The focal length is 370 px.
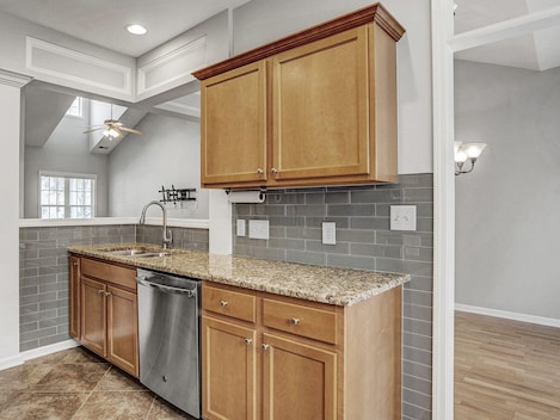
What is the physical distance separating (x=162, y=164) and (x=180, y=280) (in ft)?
18.1

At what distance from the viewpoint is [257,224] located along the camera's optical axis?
267cm

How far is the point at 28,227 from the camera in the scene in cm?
300

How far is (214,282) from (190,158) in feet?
16.4

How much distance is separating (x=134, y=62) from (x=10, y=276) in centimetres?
229

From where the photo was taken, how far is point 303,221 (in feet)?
8.01

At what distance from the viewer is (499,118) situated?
15.3 feet

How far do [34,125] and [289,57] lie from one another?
6057 mm

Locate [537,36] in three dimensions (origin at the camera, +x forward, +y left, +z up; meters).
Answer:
(3.66, -2.38, 1.62)

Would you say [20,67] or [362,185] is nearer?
[362,185]

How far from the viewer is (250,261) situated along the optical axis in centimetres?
252

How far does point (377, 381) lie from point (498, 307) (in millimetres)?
3641

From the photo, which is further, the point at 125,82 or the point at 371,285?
the point at 125,82

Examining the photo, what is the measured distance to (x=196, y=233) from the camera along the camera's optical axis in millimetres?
3168

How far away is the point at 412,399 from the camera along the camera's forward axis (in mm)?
2061

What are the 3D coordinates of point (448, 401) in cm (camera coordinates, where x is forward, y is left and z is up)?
(198, -83, -95)

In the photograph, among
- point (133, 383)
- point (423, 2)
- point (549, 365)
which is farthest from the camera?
point (549, 365)

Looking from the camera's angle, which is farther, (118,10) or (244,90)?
(118,10)

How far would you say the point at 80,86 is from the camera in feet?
10.6

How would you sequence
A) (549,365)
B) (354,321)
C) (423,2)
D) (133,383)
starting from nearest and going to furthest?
(354,321) → (423,2) → (133,383) → (549,365)

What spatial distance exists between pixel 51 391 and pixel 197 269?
1.46 m

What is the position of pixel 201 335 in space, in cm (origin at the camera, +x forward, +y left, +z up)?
(206, 44, -69)

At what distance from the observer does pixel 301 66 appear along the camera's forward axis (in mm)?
2036
